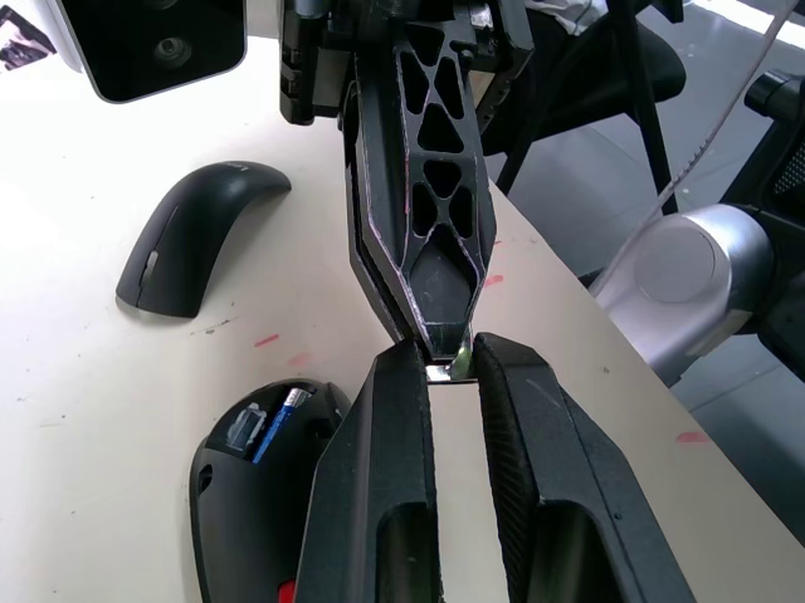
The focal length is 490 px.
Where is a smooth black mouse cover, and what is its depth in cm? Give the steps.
Position in the image: (189, 238)
Endpoints: (140, 309), (249, 163)
Size in pixels = √((249 - 140)² + (309 - 163)²) = 182 px
True size ≈ 9.8 cm
Distance from the camera = focal length · true size / size in pixels = 490 · 9.8 / 182 = 26.4 cm
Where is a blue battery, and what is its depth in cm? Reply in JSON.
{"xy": [276, 423], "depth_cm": 17.0}
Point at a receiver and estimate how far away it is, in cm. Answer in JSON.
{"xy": [445, 369], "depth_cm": 9.9}
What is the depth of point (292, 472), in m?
0.155
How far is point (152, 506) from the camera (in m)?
0.185
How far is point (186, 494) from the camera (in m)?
0.185
